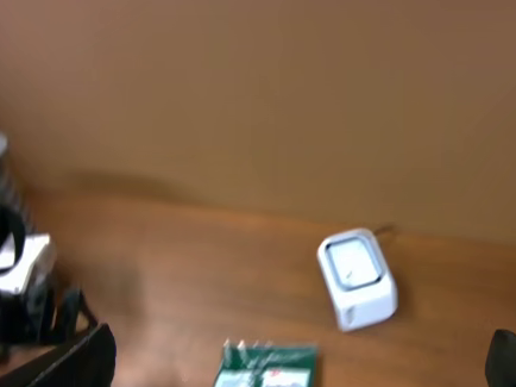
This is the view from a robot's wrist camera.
| the white barcode scanner at 360,285 longest dimension (centimeters) | 14.0 |
| the white barcode scanner at 360,285 measured width (centimeters) | 9.6 |
| real distance the white barcode scanner at 360,285 to the long green packet at 265,375 (centimeters) | 18.0 |
| the long green packet at 265,375 camera distance (centimeters) | 51.6 |
